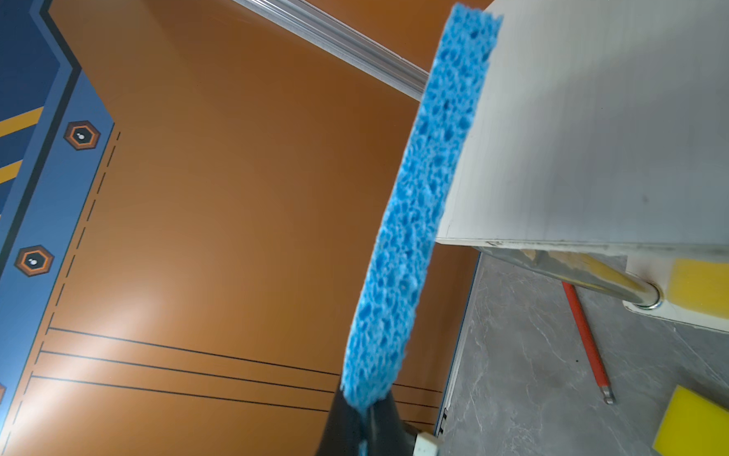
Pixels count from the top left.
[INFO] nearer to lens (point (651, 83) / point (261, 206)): Point (651, 83)
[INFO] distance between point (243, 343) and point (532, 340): 52.6 centimetres
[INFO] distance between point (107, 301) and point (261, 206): 28.6 centimetres
